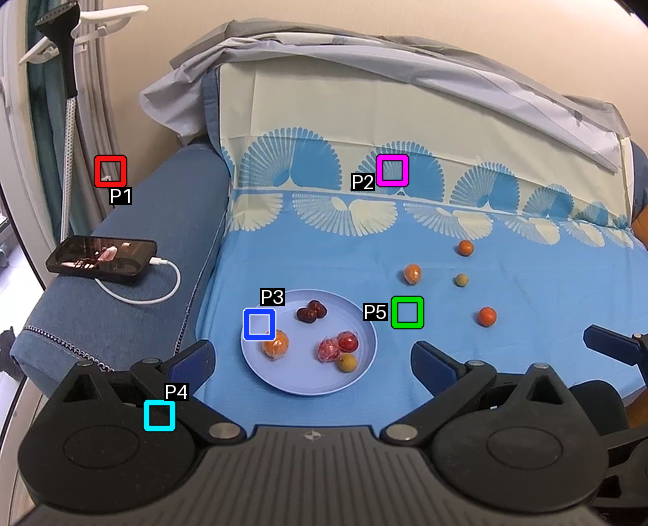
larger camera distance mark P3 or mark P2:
Mark P2.
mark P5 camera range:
518 mm.
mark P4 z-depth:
60 mm.
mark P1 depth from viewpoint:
834 mm.
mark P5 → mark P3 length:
257 mm.
